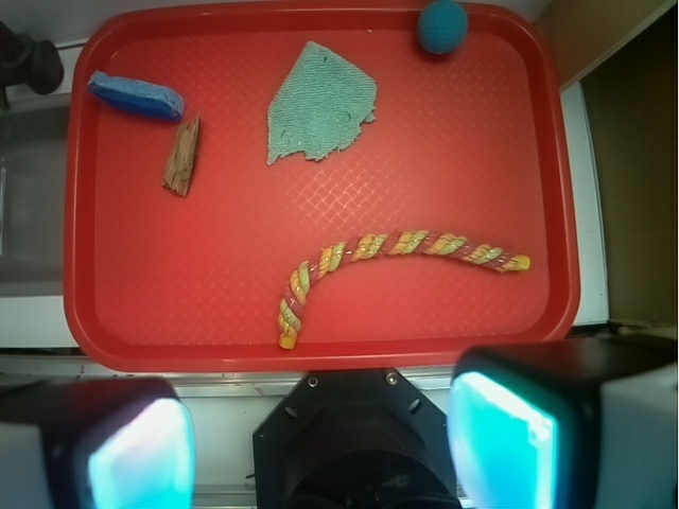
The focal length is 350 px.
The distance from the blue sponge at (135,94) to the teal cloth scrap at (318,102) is 14 cm.
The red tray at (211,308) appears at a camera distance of 27 cm.
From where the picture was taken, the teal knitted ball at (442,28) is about 26 cm away.
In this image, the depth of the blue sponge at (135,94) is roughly 26 cm.
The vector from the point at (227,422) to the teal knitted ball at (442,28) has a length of 36 cm.
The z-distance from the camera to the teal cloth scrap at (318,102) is 28 cm.
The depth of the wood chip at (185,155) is 27 cm.
